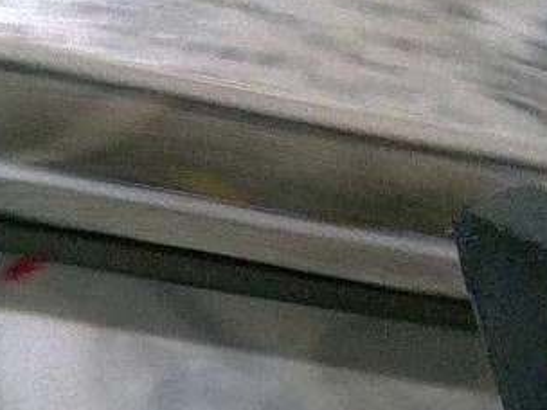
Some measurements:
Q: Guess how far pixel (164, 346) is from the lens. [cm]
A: 68.2 cm
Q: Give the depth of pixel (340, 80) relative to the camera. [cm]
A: 29.8 cm
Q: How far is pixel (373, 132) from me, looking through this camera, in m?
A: 0.299 m
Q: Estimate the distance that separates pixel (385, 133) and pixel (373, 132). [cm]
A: 0.5 cm
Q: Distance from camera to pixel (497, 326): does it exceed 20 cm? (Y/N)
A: N
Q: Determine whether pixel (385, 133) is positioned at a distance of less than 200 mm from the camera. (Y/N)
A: N
